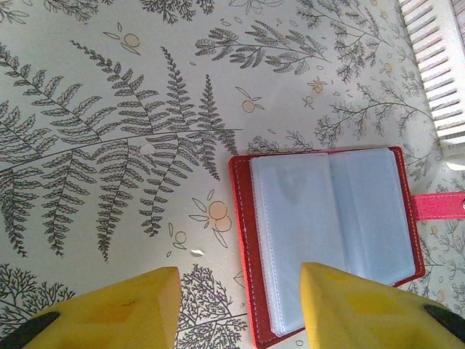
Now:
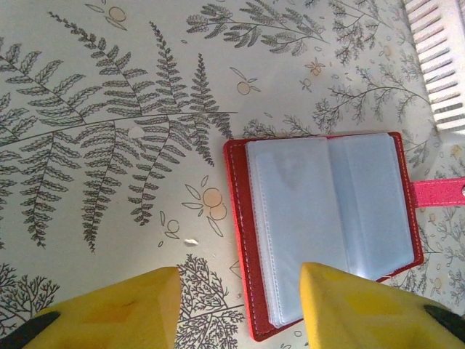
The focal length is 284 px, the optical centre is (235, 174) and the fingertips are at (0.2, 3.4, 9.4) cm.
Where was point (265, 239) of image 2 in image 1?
[267, 250]
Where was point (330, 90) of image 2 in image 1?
[332, 107]
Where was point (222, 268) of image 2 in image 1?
[227, 278]
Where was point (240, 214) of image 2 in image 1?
[244, 226]
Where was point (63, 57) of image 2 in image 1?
[82, 80]
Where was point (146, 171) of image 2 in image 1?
[156, 185]
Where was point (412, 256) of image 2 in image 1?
[413, 268]
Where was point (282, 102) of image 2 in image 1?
[285, 119]
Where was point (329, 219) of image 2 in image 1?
[330, 231]
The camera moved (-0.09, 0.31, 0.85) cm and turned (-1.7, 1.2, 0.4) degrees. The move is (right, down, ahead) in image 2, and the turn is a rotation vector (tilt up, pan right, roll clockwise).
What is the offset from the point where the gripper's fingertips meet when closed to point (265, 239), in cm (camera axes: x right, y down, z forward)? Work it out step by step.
Same point in image 1: (267, 250)
Lens distortion: small
With the camera's turn undone = (267, 250) rotated by (1.7, -1.2, -0.4) degrees = (261, 241)
Parallax in x = 261 − 265 = -4 px, too small to triangulate
Depth by eye ≈ 14.3 cm
Right of the camera = (x − centre x) × depth ÷ focal length = (265 − 235) × 14.3 ÷ 284 = 1.5 cm
Down from the camera = (y − centre y) × depth ÷ focal length = (239 − 174) × 14.3 ÷ 284 = 3.3 cm
Offset = (right, down, depth) − fingertips = (1.5, 3.3, 14.3) − (0.2, 3.4, 9.4) = (1.3, -0.1, 4.9) cm
Between the fingers? no
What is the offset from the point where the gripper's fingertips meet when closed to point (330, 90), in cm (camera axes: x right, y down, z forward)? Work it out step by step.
Same point in image 1: (332, 107)
Lens distortion: small
With the camera's turn undone = (332, 107) rotated by (1.7, -1.2, -0.4) degrees = (326, 98)
Parallax in y = 98 − 90 = 8 px, too small to triangulate
Depth by eye ≈ 20.1 cm
Right of the camera = (x − centre x) × depth ÷ focal length = (330 − 235) × 20.1 ÷ 284 = 6.7 cm
Down from the camera = (y − centre y) × depth ÷ focal length = (90 − 174) × 20.1 ÷ 284 = -5.9 cm
Offset = (right, down, depth) − fingertips = (6.7, -5.9, 20.1) − (0.2, 3.4, 9.4) = (6.5, -9.3, 10.7) cm
Between the fingers? no
